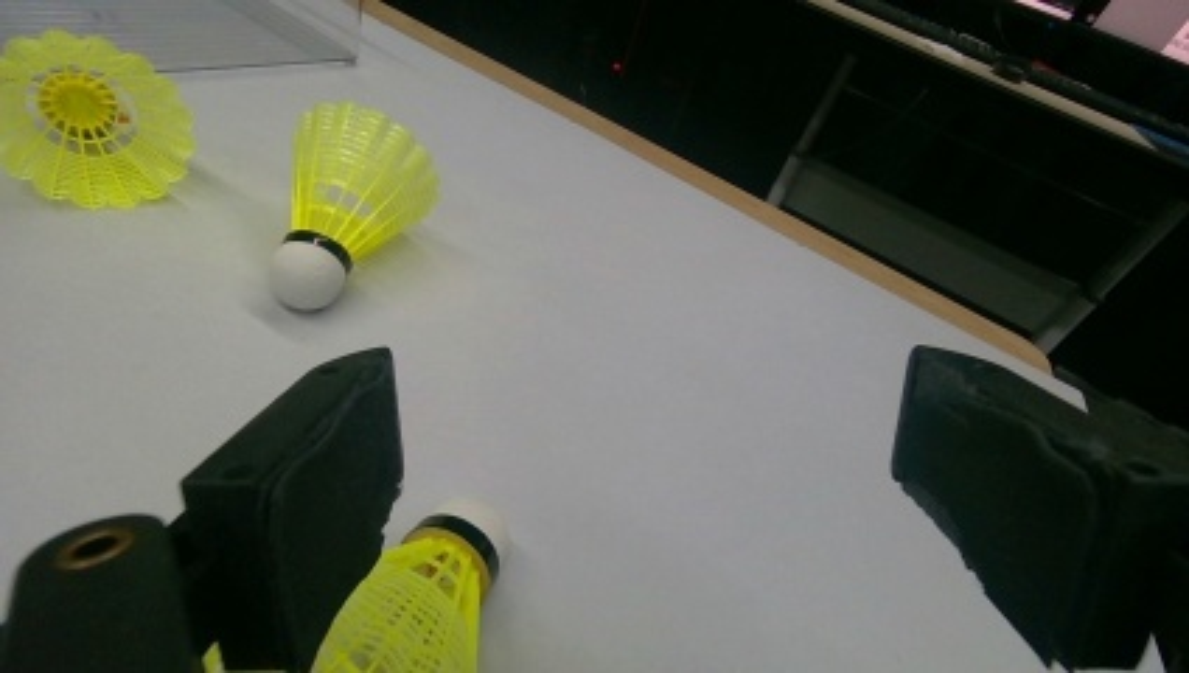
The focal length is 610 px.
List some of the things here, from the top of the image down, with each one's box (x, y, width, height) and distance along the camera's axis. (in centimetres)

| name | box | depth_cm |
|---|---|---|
| yellow shuttlecock | [0, 31, 193, 177] | 24.0 |
| yellow shuttlecock | [272, 101, 165, 210] | 24.5 |
| yellow shuttlecock | [314, 499, 196, 174] | 13.0 |

